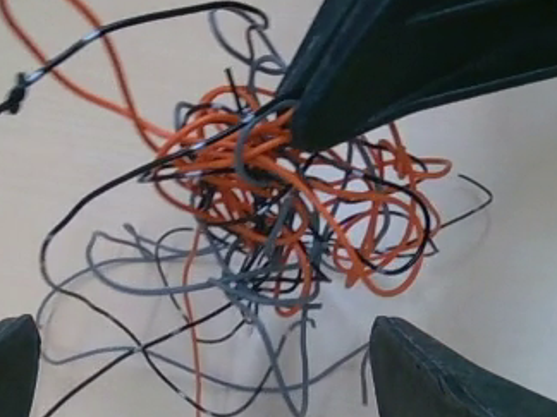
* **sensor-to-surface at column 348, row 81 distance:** 15.4 cm.
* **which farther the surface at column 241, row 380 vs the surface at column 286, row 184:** The surface at column 241, row 380.
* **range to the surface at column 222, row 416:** 29.4 cm.
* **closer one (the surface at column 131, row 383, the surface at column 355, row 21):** The surface at column 355, row 21.
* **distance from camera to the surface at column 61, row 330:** 32.1 cm.
